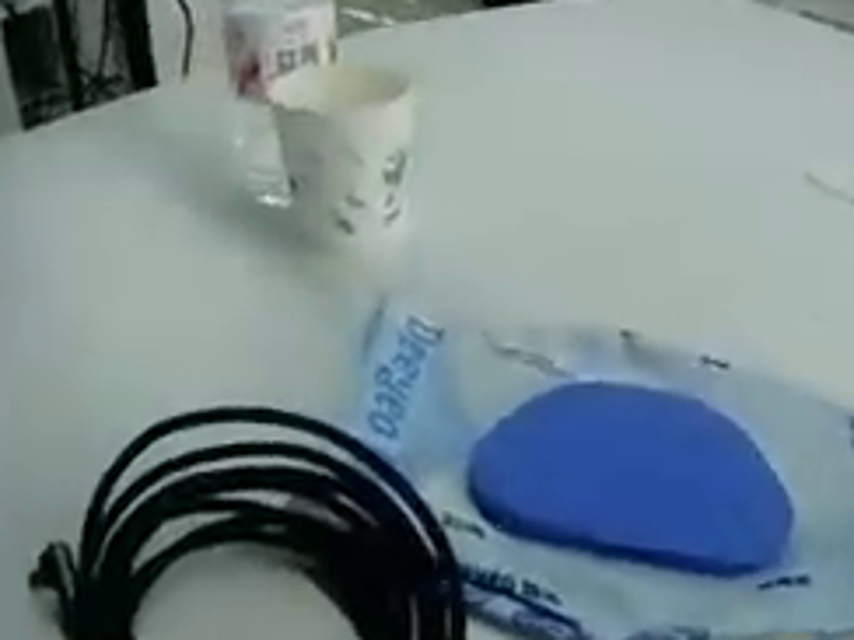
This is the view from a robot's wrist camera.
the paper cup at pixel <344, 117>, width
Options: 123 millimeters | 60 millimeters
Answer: 60 millimeters
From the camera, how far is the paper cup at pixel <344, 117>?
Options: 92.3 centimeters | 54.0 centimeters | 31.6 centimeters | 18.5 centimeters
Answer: 31.6 centimeters
